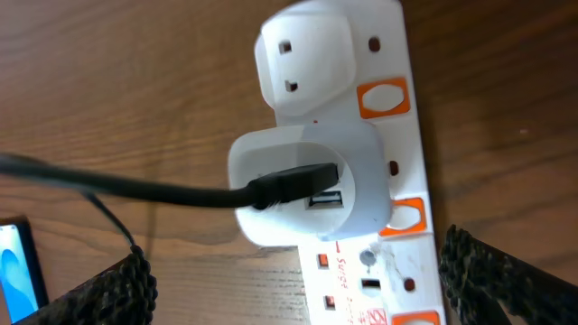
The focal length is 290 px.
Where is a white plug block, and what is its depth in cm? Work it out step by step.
Location: (303, 48)
Edges: (258, 70), (353, 56)
Apparent span = √((353 - 258)² + (70 - 56)²) = 96 px
True span ≈ 4.6 cm
Distance = focal length × true span / apparent span = 290 × 4.6 / 96 = 13.9 cm
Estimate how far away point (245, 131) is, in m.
0.186
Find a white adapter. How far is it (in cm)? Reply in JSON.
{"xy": [341, 213], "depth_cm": 10.6}
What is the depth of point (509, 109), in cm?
13.0
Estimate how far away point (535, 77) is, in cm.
12.5
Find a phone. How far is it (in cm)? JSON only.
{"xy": [24, 296], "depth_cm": 31.4}
